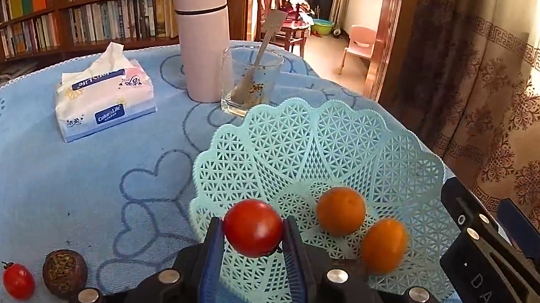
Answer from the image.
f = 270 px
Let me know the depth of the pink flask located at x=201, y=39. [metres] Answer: The depth is 0.296 metres.
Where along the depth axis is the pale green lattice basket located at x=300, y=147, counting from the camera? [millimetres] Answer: I'd estimate 260 millimetres.
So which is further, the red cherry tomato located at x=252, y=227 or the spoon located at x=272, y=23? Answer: Probably the spoon.
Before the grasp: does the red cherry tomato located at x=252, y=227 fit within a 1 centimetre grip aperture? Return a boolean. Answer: false
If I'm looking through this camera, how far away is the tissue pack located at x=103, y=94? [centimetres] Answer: Around 28.0 centimetres.
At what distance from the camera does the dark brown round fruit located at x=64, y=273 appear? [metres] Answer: I'd estimate 0.146 metres.
